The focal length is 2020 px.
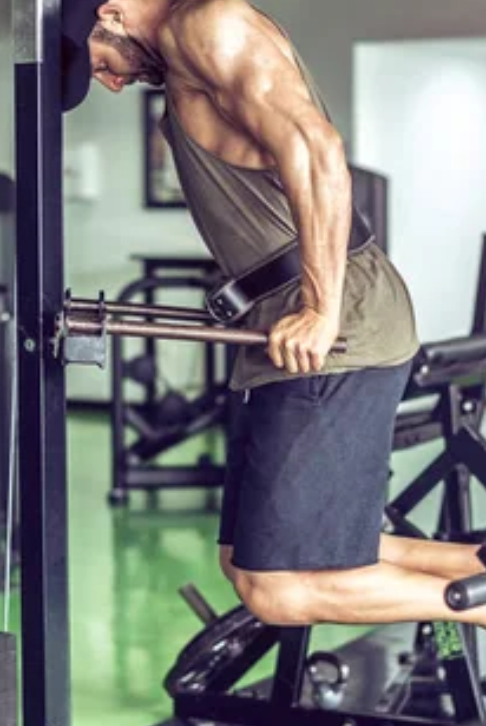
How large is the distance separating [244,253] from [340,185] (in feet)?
1.22

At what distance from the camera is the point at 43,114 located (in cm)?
319

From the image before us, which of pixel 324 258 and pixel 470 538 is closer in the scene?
pixel 324 258

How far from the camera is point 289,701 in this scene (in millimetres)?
4778

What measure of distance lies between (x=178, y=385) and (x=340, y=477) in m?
8.26

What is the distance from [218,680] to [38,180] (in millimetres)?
2068

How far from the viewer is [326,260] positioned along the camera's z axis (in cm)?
336

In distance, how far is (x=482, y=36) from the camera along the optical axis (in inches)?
427

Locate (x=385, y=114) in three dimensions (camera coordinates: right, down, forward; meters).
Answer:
(0.80, -1.39, 11.41)

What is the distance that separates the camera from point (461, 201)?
11.9 meters

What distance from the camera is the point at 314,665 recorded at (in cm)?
492

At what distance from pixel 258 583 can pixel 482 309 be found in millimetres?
1828

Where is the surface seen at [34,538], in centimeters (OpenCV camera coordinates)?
(-34, 28, 324)

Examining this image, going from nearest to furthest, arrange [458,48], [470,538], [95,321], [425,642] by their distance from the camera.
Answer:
1. [95,321]
2. [470,538]
3. [425,642]
4. [458,48]

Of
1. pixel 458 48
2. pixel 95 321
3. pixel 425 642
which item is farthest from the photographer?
pixel 458 48

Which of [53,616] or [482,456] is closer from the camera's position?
[53,616]

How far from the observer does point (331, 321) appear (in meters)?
3.37

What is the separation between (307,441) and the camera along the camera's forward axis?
3.66 metres

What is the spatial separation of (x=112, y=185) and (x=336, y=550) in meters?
8.61

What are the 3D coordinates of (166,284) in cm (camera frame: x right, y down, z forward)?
(-32, -33, 840)

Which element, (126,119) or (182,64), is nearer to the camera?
(182,64)

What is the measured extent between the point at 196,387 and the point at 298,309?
27.2 ft

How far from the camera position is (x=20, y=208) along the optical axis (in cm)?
319
